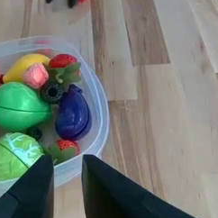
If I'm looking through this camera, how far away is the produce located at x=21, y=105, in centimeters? 26.9 cm
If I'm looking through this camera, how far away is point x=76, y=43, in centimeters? 38.7 cm
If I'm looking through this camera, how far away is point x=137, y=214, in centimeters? 6.5 cm
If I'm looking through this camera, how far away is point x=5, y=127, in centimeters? 27.5 cm
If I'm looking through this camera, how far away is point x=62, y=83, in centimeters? 28.4 cm
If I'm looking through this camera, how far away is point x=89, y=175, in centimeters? 9.1 cm
